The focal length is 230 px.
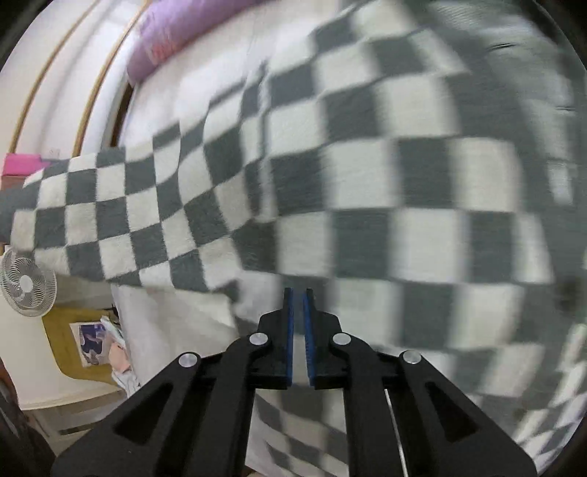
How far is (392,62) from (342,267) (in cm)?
17.0

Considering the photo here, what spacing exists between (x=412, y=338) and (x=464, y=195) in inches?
4.16

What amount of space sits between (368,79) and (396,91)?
2.5cm

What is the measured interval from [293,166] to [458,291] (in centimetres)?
15.3

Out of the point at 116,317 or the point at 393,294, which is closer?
the point at 393,294

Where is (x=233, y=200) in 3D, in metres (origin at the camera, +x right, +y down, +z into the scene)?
(-0.054, -0.035, 0.202)

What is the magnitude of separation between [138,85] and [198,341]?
0.663 m

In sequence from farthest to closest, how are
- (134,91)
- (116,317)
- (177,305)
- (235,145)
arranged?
(116,317), (134,91), (177,305), (235,145)

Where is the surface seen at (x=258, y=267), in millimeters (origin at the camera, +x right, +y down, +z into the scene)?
(-30, 25, 191)

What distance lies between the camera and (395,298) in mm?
140

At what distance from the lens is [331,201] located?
0.160 metres

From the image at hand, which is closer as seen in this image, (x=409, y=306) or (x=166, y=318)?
(x=409, y=306)

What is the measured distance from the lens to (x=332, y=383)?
0.209ft

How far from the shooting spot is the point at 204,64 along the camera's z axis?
280 millimetres

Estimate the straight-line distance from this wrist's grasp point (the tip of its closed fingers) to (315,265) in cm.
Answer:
4.3

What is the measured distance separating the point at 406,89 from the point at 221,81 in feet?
0.829

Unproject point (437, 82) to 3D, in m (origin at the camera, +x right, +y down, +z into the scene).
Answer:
(0.112, -0.121, 0.117)

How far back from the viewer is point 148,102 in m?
0.364

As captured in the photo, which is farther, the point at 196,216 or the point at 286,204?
the point at 196,216

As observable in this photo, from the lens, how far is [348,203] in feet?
0.506

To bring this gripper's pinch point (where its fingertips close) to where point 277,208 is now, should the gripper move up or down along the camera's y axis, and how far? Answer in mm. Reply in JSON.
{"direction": "up", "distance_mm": 60}

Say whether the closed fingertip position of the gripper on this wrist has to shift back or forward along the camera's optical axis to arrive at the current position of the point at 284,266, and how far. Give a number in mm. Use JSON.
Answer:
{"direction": "forward", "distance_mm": 48}

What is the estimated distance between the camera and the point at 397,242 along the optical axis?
14.0 centimetres

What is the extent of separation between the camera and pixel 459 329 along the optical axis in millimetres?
118

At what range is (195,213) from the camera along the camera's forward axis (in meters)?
0.223

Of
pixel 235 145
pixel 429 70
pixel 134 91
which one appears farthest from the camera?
pixel 134 91

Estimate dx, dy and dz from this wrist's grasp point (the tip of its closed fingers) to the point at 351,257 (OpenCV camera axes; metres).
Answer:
(0.040, -0.023, 0.024)
